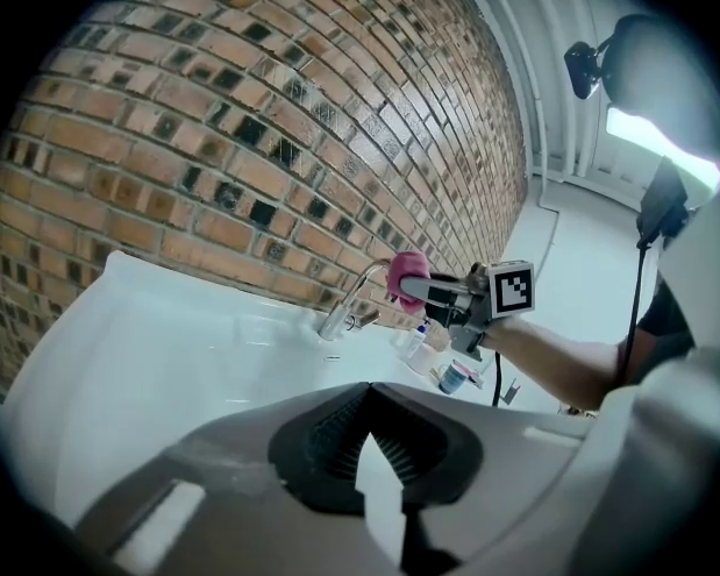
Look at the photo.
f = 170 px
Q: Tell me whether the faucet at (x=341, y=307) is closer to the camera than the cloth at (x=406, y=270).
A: Nope
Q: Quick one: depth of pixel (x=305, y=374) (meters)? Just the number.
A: 0.324
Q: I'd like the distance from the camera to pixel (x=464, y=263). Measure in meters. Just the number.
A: 0.863
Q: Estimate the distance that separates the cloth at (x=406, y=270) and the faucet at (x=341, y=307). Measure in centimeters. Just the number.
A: 21.8
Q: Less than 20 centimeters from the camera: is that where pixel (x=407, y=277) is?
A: Nope
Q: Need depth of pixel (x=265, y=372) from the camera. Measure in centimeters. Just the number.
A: 27.1
